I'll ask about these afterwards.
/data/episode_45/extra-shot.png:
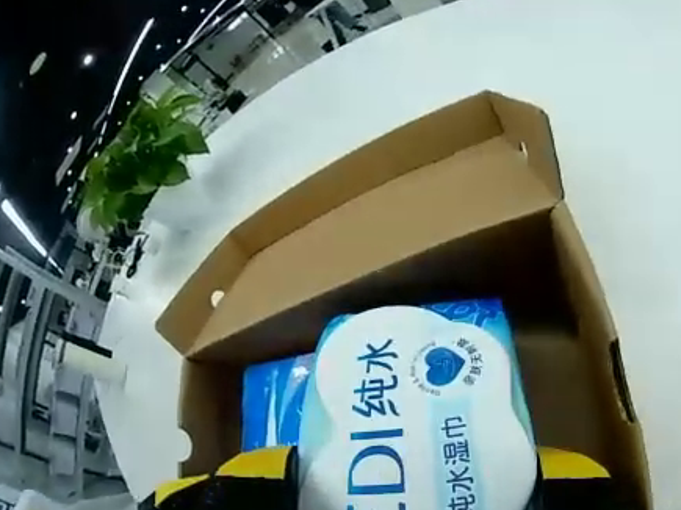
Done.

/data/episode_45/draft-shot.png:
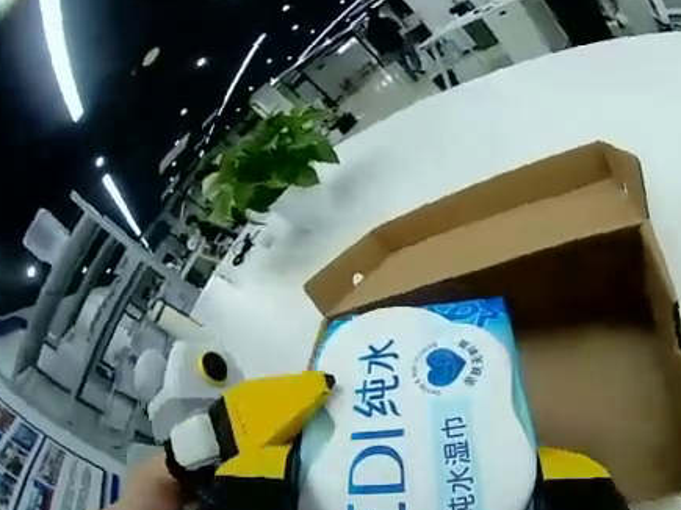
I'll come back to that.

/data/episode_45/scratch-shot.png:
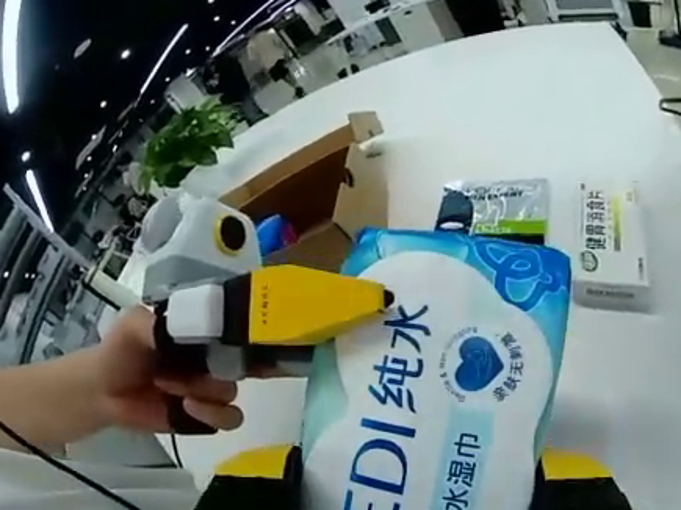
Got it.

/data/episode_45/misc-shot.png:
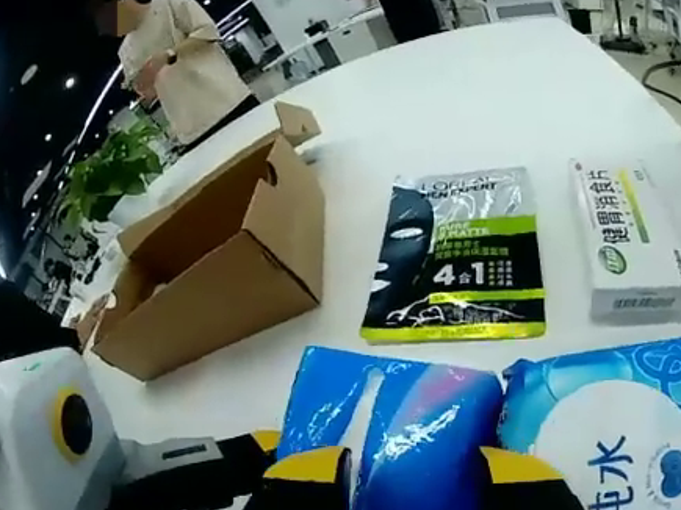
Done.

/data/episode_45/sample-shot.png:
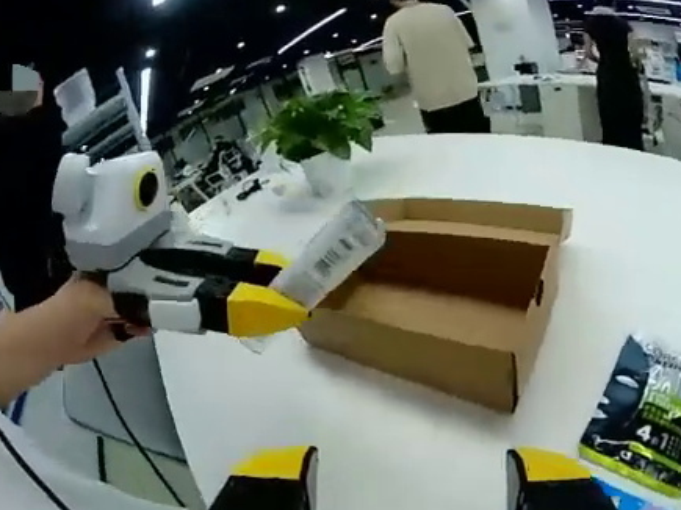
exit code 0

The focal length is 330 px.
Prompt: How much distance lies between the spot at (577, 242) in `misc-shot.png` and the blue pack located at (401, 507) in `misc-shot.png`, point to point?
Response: As the crow flies, the spot at (577, 242) in `misc-shot.png` to the blue pack located at (401, 507) in `misc-shot.png` is 19.1 centimeters.

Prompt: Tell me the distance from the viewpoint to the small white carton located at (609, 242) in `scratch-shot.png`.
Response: Relative to the camera, the small white carton located at (609, 242) in `scratch-shot.png` sits at a depth of 19.2 centimeters.

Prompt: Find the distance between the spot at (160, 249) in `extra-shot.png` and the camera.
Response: The spot at (160, 249) in `extra-shot.png` has a depth from the camera of 89.8 centimeters.

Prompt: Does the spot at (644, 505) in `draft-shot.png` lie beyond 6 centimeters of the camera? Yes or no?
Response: Yes

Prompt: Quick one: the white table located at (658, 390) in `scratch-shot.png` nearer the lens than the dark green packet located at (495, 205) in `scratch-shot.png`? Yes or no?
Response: Yes

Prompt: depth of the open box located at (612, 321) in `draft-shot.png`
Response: From the lens, the open box located at (612, 321) in `draft-shot.png` is about 18.4 centimeters away.

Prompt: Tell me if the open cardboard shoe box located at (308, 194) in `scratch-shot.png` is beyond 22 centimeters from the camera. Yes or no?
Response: Yes

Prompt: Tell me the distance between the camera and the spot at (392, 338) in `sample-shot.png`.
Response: The picture puts the spot at (392, 338) in `sample-shot.png` at a depth of 29.5 centimeters.

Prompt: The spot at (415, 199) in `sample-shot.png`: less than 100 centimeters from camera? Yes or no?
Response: Yes

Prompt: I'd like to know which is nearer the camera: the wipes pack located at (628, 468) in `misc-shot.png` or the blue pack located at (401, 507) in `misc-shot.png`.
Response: Of the wipes pack located at (628, 468) in `misc-shot.png` and the blue pack located at (401, 507) in `misc-shot.png`, the lower depth value goes to the wipes pack.

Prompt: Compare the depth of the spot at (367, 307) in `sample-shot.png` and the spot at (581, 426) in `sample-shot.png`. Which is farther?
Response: Comparing the spot at (581, 426) in `sample-shot.png` and the spot at (367, 307) in `sample-shot.png`, the more distant object is the spot at (367, 307) in `sample-shot.png`.

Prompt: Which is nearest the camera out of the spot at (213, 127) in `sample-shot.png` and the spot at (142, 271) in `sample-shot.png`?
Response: Out of the spot at (213, 127) in `sample-shot.png` and the spot at (142, 271) in `sample-shot.png`, closest to the camera is the spot at (142, 271) in `sample-shot.png`.

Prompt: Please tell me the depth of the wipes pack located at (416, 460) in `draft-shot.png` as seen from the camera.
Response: The wipes pack located at (416, 460) in `draft-shot.png` sits 7.6 centimeters from the camera.

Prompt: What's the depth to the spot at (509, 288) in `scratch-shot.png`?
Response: Along the camera's viewing axis, the spot at (509, 288) in `scratch-shot.png` is 9.1 centimeters out.

